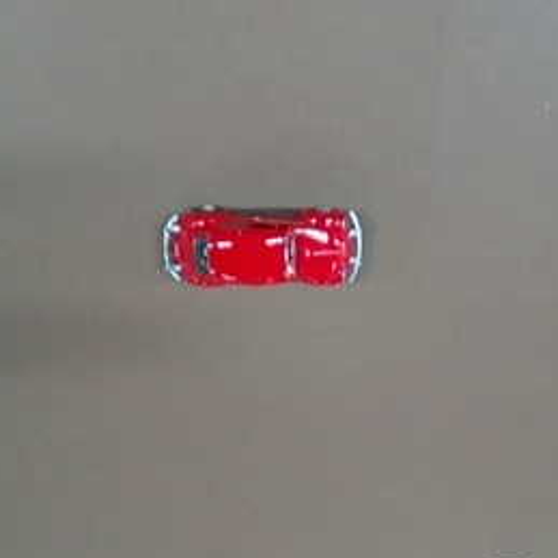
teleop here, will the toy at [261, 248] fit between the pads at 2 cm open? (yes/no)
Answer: no
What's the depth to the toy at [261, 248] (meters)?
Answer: Depth: 0.485 m.
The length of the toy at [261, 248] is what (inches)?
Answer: It measures roughly 4.7 in.
